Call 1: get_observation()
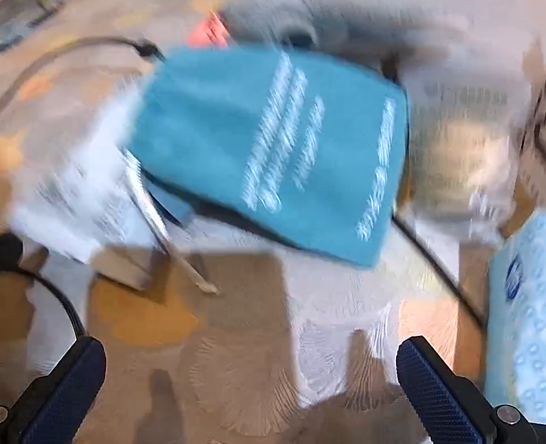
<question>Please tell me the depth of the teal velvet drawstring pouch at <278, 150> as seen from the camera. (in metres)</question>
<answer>Approximately 0.143 metres.</answer>
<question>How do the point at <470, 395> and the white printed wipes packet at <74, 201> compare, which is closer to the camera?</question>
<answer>The point at <470, 395>.</answer>
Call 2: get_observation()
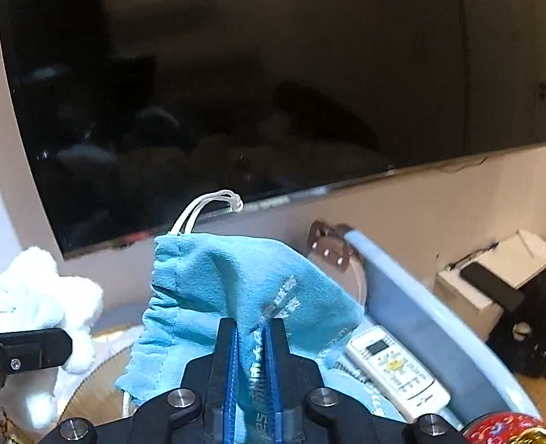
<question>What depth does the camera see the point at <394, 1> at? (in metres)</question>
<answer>Approximately 0.308 metres.</answer>
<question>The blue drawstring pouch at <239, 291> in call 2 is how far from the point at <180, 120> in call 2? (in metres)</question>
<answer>Approximately 0.209 metres.</answer>
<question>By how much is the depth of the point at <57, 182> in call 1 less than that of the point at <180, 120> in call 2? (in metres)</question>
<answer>0.143 metres.</answer>
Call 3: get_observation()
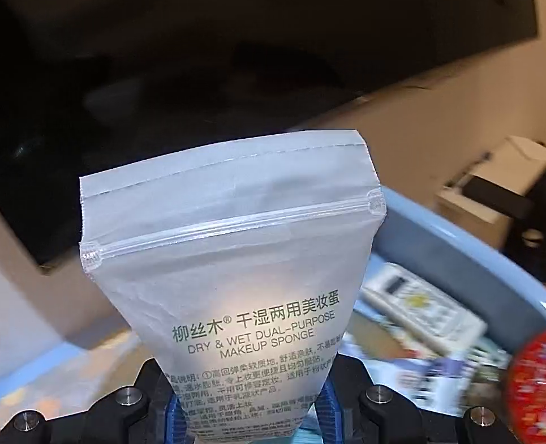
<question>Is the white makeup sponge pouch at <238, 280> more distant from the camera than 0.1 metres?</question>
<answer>No.</answer>
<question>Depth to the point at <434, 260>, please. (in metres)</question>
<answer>Approximately 0.326 metres.</answer>
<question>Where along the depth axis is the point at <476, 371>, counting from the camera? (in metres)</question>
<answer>Approximately 0.209 metres.</answer>
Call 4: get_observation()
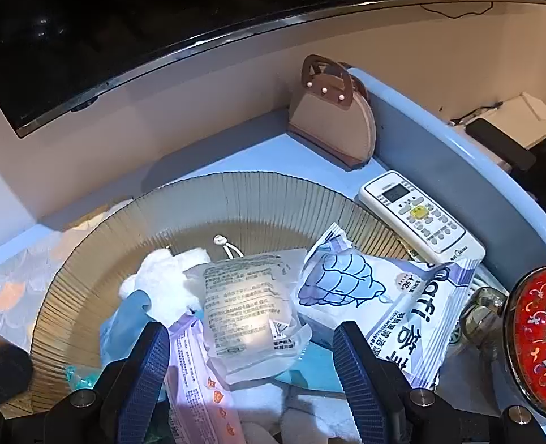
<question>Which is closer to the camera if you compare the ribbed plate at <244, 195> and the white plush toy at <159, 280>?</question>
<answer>The white plush toy.</answer>
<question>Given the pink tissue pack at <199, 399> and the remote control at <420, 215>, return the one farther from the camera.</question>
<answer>The remote control.</answer>
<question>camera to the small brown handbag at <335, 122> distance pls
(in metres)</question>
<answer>Approximately 0.355 metres.</answer>
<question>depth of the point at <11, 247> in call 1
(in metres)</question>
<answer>Approximately 0.123 metres.</answer>
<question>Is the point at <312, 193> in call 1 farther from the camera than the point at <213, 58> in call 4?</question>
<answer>No.</answer>
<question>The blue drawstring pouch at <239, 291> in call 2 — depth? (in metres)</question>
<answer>Approximately 0.128 metres.</answer>
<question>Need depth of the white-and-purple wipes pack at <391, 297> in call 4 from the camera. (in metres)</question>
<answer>Approximately 0.184 metres.</answer>
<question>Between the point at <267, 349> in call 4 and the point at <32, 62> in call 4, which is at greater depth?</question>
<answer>The point at <32, 62> in call 4.</answer>
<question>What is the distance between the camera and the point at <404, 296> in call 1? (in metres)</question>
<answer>Approximately 0.152 metres.</answer>
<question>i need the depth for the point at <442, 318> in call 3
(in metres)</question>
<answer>Approximately 0.295 metres.</answer>
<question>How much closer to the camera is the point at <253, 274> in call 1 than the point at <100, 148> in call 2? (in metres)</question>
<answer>0.112 metres.</answer>
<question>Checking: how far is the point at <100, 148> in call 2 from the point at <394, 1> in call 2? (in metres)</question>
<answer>Approximately 0.334 metres.</answer>
